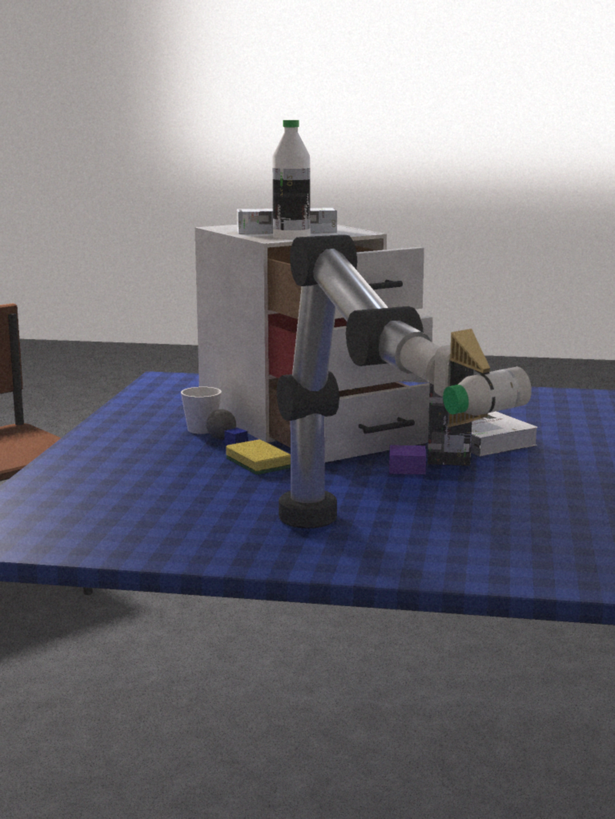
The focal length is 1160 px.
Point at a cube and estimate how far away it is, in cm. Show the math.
Position in the image: (235, 436)
Endpoints: (225, 438), (248, 433)
Apparent span = sqrt((248 - 225)**2 + (438 - 433)**2) = 24 px
Physical span ~ 4.2 cm
Depth = focal length * physical span / apparent span = 1160 * 4.2 / 24 = 203.0 cm
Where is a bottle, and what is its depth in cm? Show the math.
Position in the image: (488, 392)
Endpoints: (443, 402), (530, 383)
Apparent span = sqrt((530 - 443)**2 + (402 - 383)**2) = 89 px
Physical span ~ 9.6 cm
Depth = focal length * physical span / apparent span = 1160 * 9.6 / 89 = 125.1 cm
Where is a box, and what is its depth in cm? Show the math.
Position in the image: (407, 460)
Endpoints: (389, 459), (425, 459)
Apparent span = 425 - 389 = 36 px
Physical span ~ 6.1 cm
Depth = focal length * physical span / apparent span = 1160 * 6.1 / 36 = 196.6 cm
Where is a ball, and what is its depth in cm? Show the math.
Position in the image: (220, 423)
Endpoints: (210, 433), (231, 412)
Apparent span = sqrt((231 - 210)**2 + (433 - 412)**2) = 30 px
Physical span ~ 5.5 cm
Depth = focal length * physical span / apparent span = 1160 * 5.5 / 30 = 212.7 cm
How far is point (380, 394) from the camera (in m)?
2.054
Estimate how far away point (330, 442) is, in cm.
202.2
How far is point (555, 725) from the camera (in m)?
2.841
